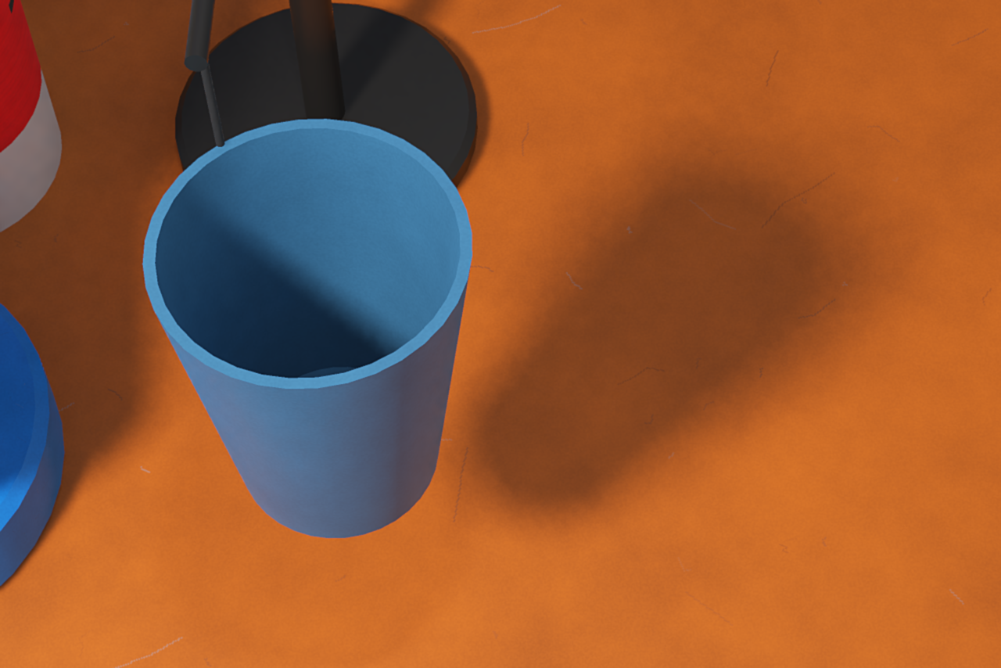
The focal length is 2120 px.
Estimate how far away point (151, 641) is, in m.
0.713
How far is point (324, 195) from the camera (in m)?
0.566
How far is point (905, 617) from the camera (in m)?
0.713
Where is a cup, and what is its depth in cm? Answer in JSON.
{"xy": [316, 299], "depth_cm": 59.8}
